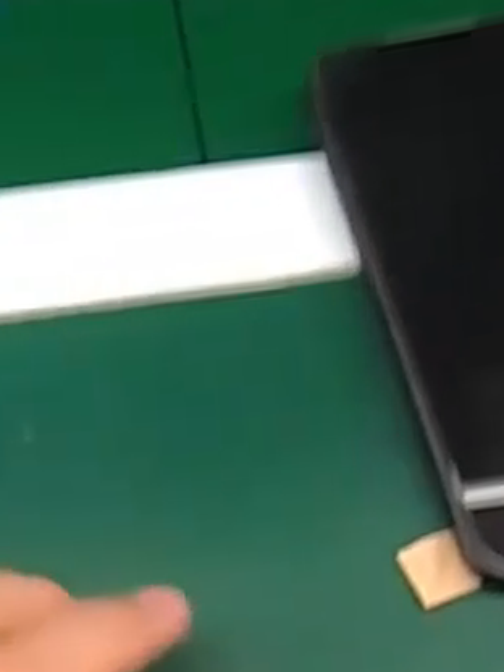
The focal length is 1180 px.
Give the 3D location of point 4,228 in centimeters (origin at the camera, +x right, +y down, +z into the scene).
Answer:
(-6.9, -3.0, 33.2)

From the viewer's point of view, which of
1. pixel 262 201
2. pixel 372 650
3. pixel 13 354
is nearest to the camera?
pixel 372 650

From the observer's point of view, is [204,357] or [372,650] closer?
[372,650]

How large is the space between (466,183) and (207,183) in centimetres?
7.7

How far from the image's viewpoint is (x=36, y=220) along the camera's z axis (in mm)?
334

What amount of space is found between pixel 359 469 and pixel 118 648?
0.317ft

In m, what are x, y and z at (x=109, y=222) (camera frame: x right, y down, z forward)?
(-0.040, -0.032, 0.336)

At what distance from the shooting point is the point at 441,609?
0.892ft

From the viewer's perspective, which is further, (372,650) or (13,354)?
(13,354)

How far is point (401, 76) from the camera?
31.7cm

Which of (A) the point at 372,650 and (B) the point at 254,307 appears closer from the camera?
(A) the point at 372,650

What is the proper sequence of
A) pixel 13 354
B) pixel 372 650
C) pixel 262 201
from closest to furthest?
pixel 372 650
pixel 13 354
pixel 262 201

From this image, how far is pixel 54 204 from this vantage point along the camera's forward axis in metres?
0.340

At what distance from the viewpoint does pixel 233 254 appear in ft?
1.076

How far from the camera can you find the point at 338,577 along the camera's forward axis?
27.8 centimetres

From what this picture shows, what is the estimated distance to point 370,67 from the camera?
318 millimetres

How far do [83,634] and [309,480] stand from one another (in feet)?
0.313

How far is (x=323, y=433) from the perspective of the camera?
11.77 inches

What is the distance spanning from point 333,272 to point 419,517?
7.4 cm

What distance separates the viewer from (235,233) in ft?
1.094

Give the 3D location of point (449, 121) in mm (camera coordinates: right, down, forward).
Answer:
(52, -56, 316)

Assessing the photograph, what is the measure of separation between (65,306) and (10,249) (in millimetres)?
24

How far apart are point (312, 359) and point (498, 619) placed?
8.2cm
